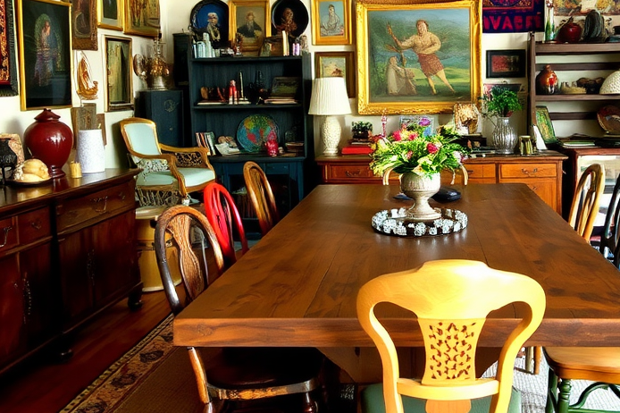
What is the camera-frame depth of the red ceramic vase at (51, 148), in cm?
353.7
